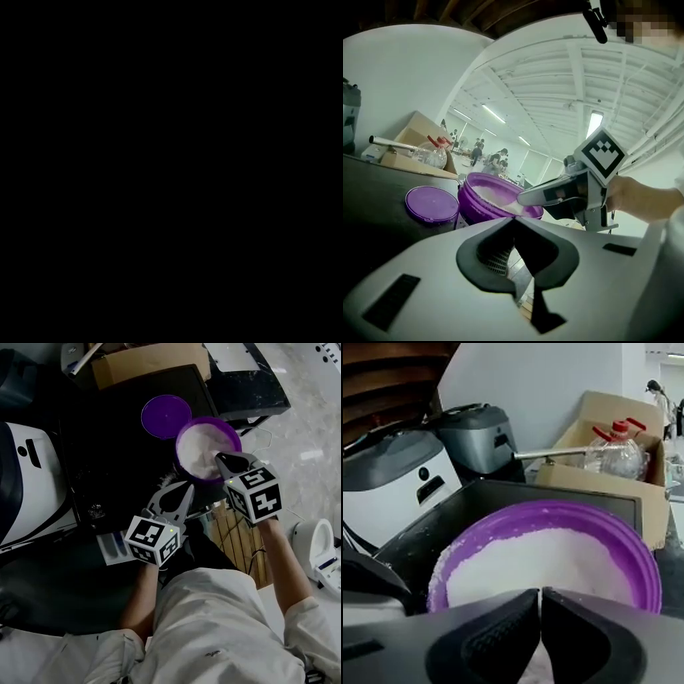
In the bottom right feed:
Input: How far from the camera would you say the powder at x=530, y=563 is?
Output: about 18.2 cm
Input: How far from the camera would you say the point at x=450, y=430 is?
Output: about 101.6 cm
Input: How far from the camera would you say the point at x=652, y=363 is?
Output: about 277.4 cm
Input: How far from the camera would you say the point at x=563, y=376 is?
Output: about 101.2 cm
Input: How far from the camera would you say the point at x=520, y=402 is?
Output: about 125.6 cm
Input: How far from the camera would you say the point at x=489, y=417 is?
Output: about 106.5 cm
